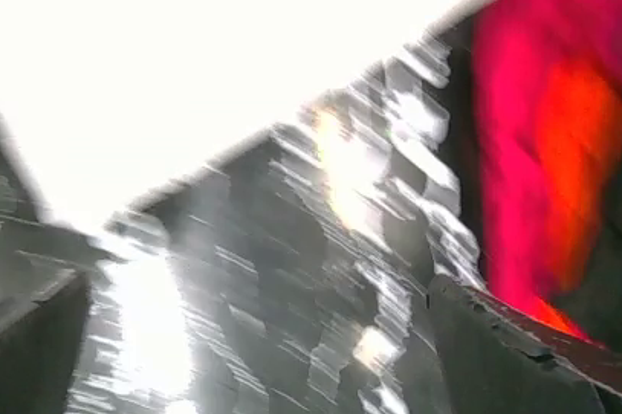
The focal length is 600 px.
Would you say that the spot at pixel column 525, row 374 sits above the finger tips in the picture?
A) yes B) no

B

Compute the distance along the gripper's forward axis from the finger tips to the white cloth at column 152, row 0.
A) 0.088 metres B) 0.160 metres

B

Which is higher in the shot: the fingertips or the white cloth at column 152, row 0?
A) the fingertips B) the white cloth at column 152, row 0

B

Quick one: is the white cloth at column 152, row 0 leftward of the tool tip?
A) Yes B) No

A

